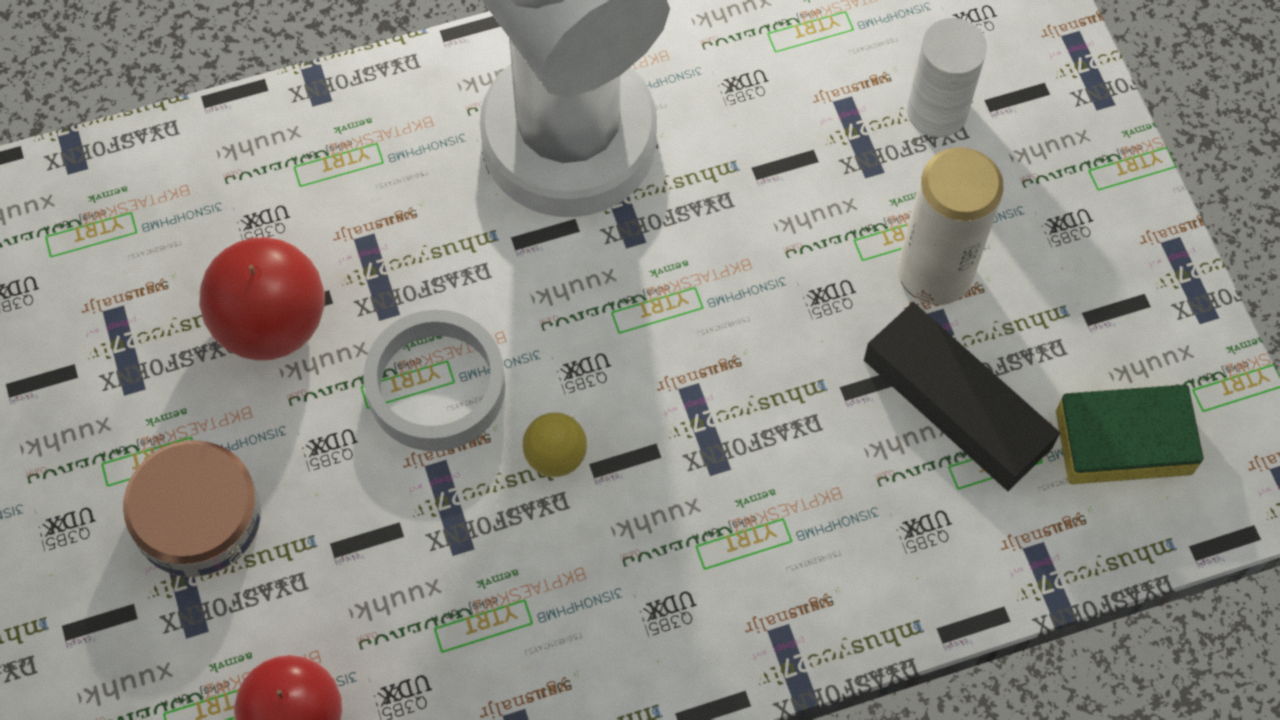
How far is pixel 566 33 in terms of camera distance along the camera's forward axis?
1.286m

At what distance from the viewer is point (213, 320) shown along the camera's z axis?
55.23 inches

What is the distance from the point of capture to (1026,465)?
1396 millimetres

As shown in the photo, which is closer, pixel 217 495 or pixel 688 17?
pixel 217 495

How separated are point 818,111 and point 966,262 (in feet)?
0.619

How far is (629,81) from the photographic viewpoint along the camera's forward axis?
59.23 inches

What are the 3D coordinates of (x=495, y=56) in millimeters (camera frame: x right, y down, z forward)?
(-105, -221, 1553)

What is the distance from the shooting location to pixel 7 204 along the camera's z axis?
1500mm

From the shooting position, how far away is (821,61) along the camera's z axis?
155.3 cm

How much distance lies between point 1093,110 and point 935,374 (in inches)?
10.16

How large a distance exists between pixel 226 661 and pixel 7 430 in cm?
22.5

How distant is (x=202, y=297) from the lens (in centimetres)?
141.0

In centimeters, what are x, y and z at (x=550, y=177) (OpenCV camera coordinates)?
(-6.2, -12.6, 147.3)

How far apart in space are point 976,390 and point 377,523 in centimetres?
40.6

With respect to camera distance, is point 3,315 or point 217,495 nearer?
point 217,495

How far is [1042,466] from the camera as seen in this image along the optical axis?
1.427 m

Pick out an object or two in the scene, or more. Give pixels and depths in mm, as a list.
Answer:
- can (192, 508): 1373 mm
- sponge (1129, 434): 1406 mm

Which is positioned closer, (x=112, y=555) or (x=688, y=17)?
(x=112, y=555)
